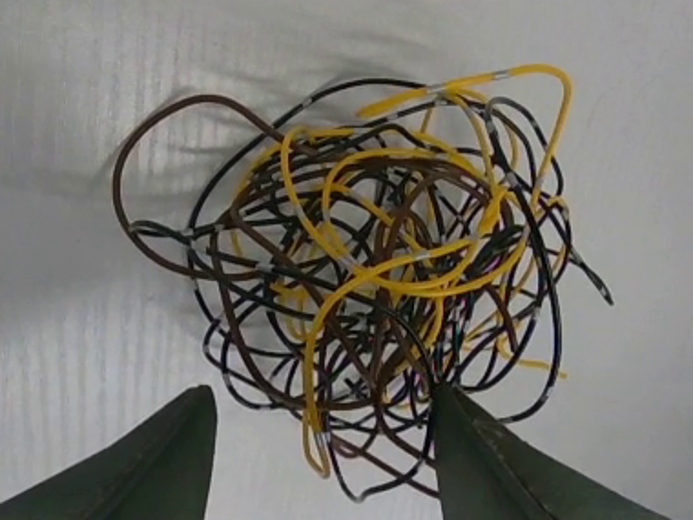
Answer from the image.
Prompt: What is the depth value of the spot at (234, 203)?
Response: 17.5 centimeters

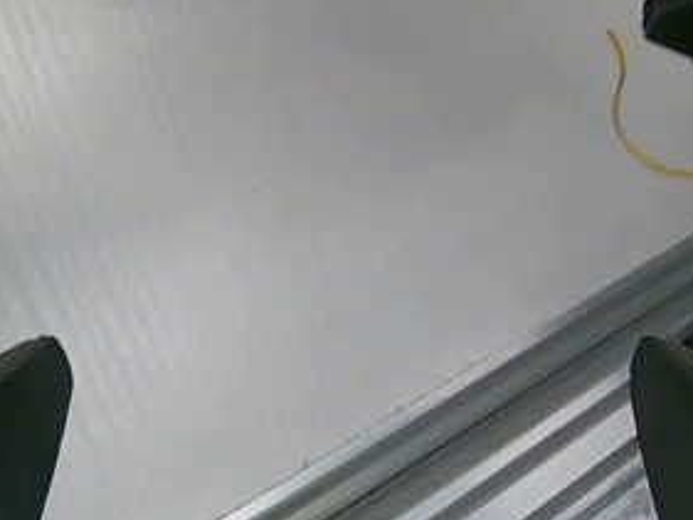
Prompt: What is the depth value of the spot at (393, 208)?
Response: 35.8 centimeters

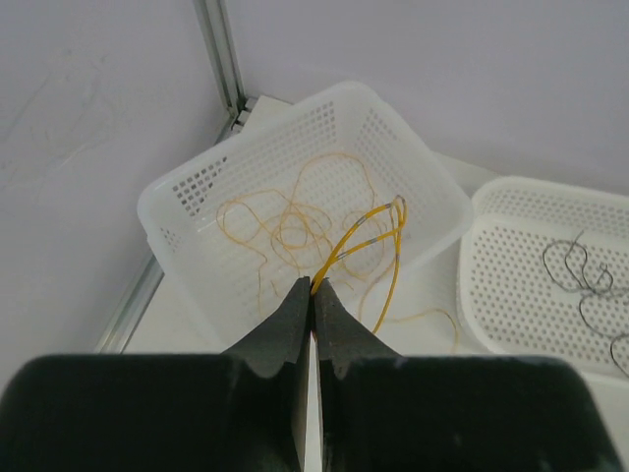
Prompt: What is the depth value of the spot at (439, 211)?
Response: 50.3 centimeters

